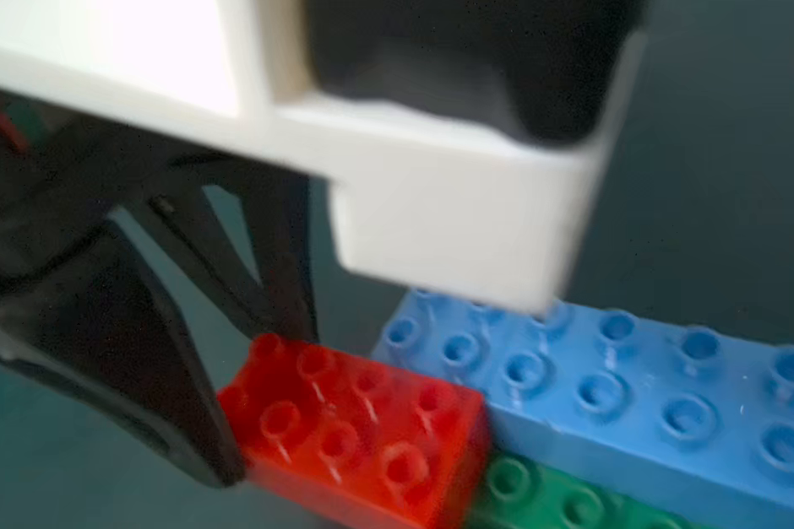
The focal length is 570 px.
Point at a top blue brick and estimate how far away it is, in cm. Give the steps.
Pixel: (693, 418)
Opposite edges: (588, 481), (646, 320)
Size in the image = sqrt((646 - 588)^2 + (481 - 320)^2) = 171 px
Real size: about 3.7 cm
Depth = focal length * real size / size in the image = 570 * 3.7 / 171 = 12.3 cm
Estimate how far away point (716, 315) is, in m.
0.176
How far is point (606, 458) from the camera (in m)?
0.121
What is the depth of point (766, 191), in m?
0.202
